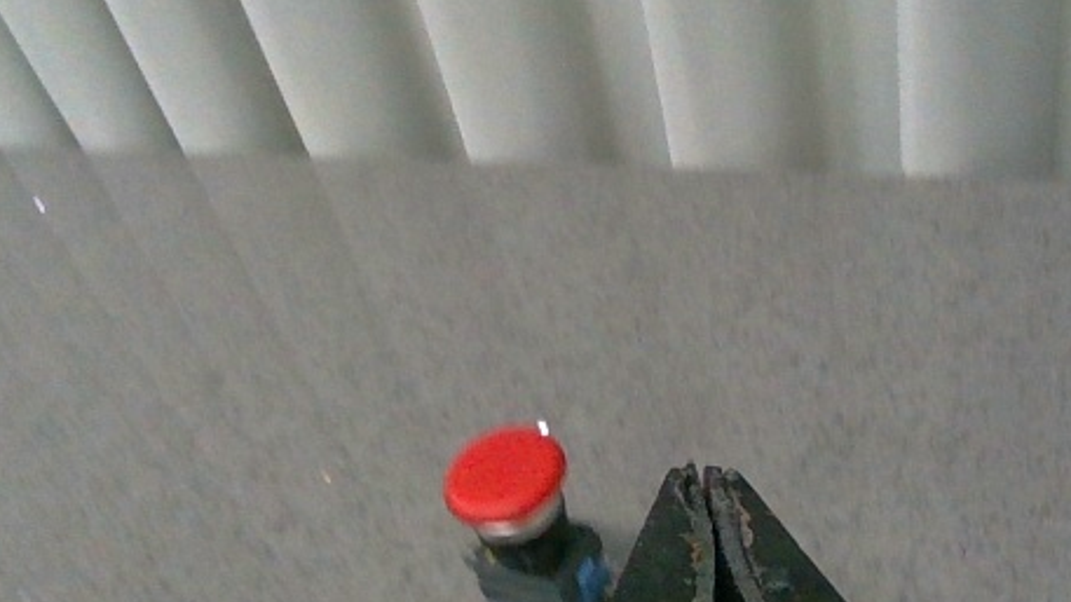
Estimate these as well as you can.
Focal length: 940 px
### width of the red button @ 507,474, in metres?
Probably around 0.037 m.

